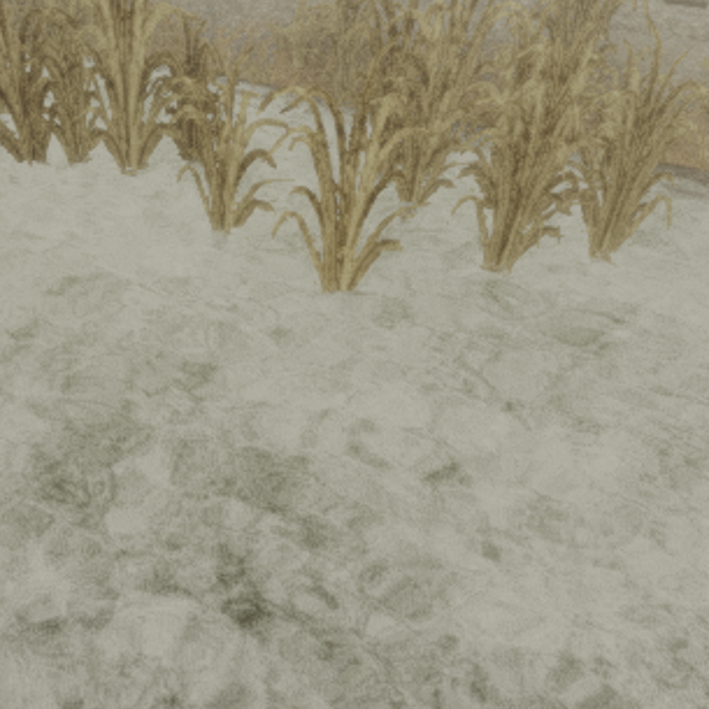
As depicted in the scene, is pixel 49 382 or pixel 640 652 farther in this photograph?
pixel 49 382

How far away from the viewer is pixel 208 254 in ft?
17.8

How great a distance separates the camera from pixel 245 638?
10.4 feet

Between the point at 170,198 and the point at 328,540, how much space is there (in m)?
3.49

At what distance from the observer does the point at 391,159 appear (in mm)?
5737

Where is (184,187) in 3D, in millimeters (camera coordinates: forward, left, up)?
(6148, 1471, 1432)

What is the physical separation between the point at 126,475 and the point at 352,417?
1319 mm

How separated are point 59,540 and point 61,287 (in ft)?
7.01

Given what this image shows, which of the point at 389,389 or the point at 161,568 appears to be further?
the point at 389,389

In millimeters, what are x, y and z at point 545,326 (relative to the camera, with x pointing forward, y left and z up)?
(5207, -1193, 192)

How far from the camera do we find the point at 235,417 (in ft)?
13.7

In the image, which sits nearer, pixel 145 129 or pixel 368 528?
pixel 368 528

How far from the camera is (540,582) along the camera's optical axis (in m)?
3.67

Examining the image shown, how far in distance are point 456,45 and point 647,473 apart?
10.8 ft

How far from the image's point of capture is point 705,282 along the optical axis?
19.0ft

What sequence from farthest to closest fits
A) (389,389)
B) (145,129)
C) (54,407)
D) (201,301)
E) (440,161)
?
(440,161) > (145,129) > (201,301) > (389,389) > (54,407)

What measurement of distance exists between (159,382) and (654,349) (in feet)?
10.3

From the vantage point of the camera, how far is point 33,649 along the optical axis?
9.68ft

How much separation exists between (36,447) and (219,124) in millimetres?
2437

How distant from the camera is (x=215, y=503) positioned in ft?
12.1

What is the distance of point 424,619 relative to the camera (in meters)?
3.41

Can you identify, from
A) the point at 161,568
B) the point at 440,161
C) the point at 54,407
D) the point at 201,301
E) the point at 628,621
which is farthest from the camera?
the point at 440,161

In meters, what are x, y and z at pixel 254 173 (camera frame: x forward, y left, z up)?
(6.47, 0.92, 1.60)
